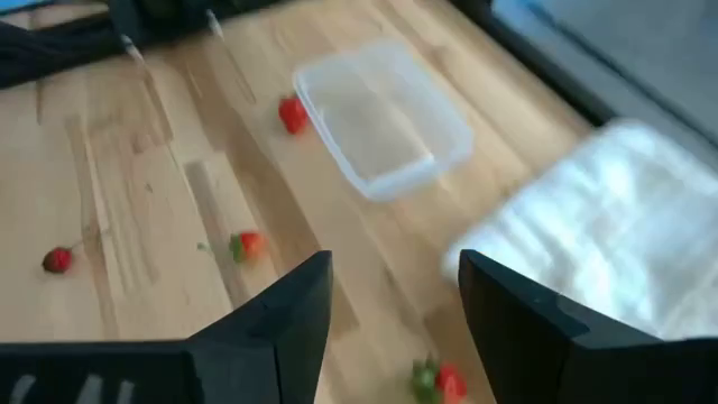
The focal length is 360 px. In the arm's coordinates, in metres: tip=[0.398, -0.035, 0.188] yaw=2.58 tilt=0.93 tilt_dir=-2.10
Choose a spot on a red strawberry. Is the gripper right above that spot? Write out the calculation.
Red strawberry: pixel (58, 258)
Spot straight below the gripper: (393, 368)
Error right in the picture ≈ -0.286 m
Error up in the picture ≈ 0.082 m
Picture right, in the arm's axes = (cos(yaw), sin(yaw)) = (cos(2.58), sin(2.58)) = (-0.846, 0.533)
Picture up, in the arm's axes = (-sin(yaw), cos(yaw)) = (-0.533, -0.846)
Move = error right × picture right + error up × picture up = -0.286 × (-0.846, 0.533) + 0.082 × (-0.533, -0.846) = (0.198, -0.222) m
Target = tip + move = (0.398, -0.035) + (0.198, -0.222) = (0.596, -0.257) m
Length of the move = √(0.198² + (-0.222)²) = 0.297 m
Lined up (within 0.02 m)? 0.297 ≥ 0.02, so no
